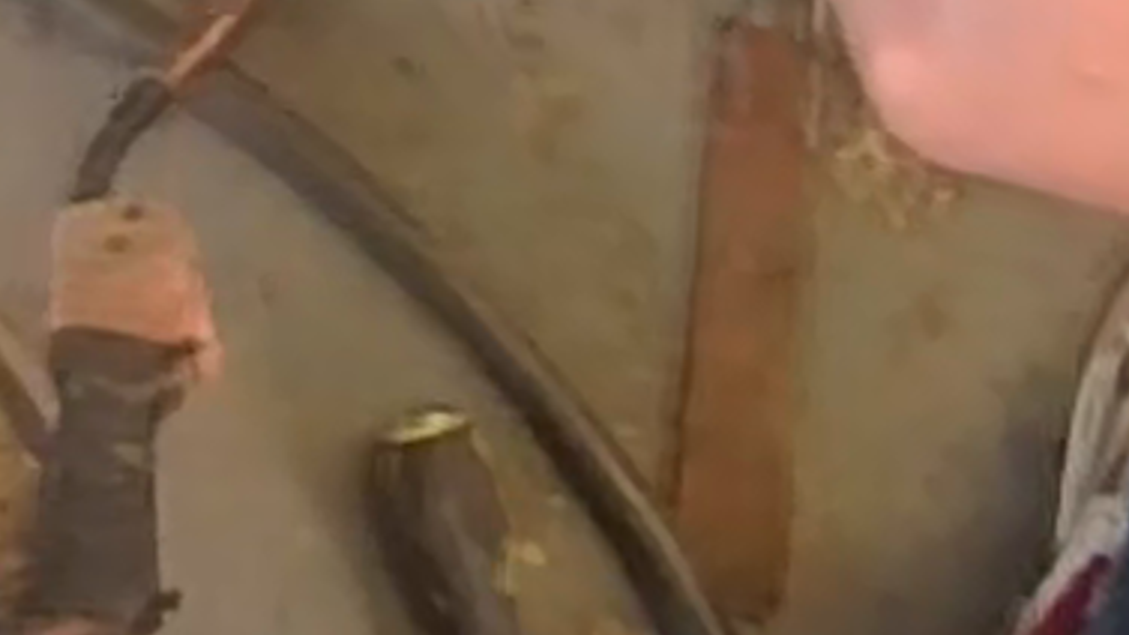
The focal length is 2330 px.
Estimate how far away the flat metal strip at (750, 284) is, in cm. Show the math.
Edge pixels: (765, 21), (727, 612)
Physical span ≈ 20.6 cm
Span in the image = sqrt((765 - 727)^2 + (612 - 21)^2) = 592 px
Distance from the camera = focal length * physical span / span in the image = 2330 * 20.6 / 592 = 81.1 cm
